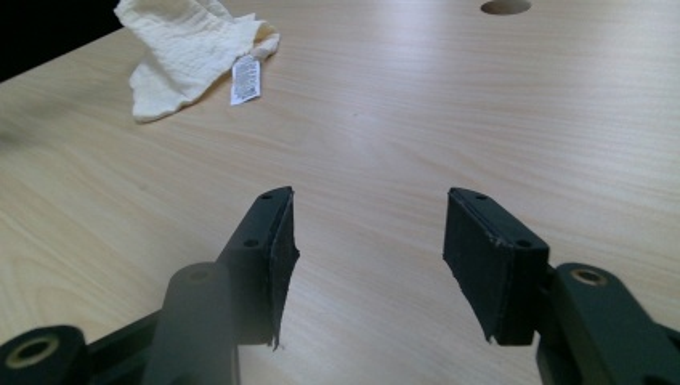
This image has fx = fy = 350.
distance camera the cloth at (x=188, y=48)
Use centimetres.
Roughly 37.2 centimetres.
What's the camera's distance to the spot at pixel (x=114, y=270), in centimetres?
Depth: 19.5 centimetres.
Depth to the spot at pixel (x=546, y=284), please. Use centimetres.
Depth: 6.9 centimetres.
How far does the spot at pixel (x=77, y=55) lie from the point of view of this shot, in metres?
The spot at pixel (x=77, y=55) sits about 0.497 metres away.
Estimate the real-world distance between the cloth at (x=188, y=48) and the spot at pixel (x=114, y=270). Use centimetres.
Best guess: 26.8 centimetres.
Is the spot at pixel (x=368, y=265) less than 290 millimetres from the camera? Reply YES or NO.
YES
